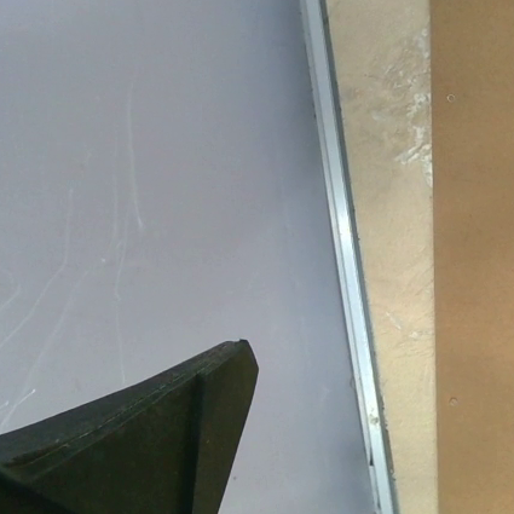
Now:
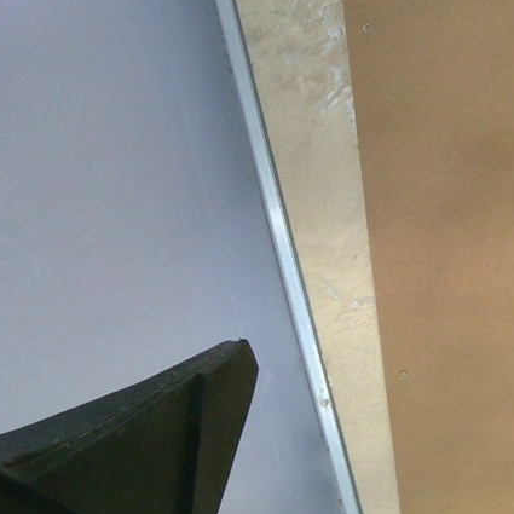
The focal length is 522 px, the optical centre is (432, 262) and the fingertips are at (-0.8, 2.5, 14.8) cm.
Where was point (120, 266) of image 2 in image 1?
[221, 288]
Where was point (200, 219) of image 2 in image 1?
[280, 248]
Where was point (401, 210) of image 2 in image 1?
[465, 255]
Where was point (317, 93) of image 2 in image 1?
[399, 148]
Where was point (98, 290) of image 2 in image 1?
[204, 308]
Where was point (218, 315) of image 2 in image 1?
[290, 335]
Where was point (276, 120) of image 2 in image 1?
[359, 167]
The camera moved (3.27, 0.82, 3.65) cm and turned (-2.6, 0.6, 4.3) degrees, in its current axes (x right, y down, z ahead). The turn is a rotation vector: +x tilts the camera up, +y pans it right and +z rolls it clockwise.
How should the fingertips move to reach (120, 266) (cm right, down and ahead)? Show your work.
Same point in image 1: (221, 288)
Lens distortion: small
Without the rotation = (221, 288) rotated by (2.6, -0.6, -4.3) degrees = (217, 280)
Disparity in x = 217 − 120 = 97 px
Pixels from centre = 217 − 432 = -215 px
Depth = (focal length × move right − pixels from centre × move ahead) ÷ disparity = (522 × 3.27 − (-215) × 3.65) ÷ 97 = (1706.94 − (-784.75)) ÷ 97 = 2491.69 ÷ 97 = 25.7 cm
Right of the camera ≈ -15.5 cm
Down from the camera ≈ 0.2 cm
From the fingertips = (right, down, depth) − fingertips = (-15.5, 0.2, 25.7) − (-0.8, 2.5, 14.8) = (-14.7, -2.3, 10.9) cm
If I closed now, would that point be between the fingertips? no
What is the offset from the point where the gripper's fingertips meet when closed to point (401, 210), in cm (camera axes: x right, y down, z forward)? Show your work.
Same point in image 1: (465, 255)
Lens distortion: small
Without the rotation = (465, 255) rotated by (2.6, -0.6, -4.3) degrees = (458, 229)
Disparity in x = 458 − 401 = 57 px
Pixels from centre = 458 − 432 = 26 px
Depth = (focal length × move right − pixels from centre × move ahead) ÷ disparity = (522 × 3.27 − 26 × 3.65) ÷ 57 = (1706.94 − 94.9) ÷ 57 = 1612.04 ÷ 57 = 28.3 cm
Right of the camera = (x − centre x) × depth ÷ focal length = (401 − 432) × 28.3 ÷ 522 = -1.7 cm
Down from the camera = (y − centre y) × depth ÷ focal length = (210 − 262) × 28.3 ÷ 522 = -2.8 cm
From the fingertips = (right, down, depth) − fingertips = (-1.7, -2.8, 28.3) − (-0.8, 2.5, 14.8) = (-0.9, -5.3, 13.5) cm
If I closed now, would that point be between the fingertips? no
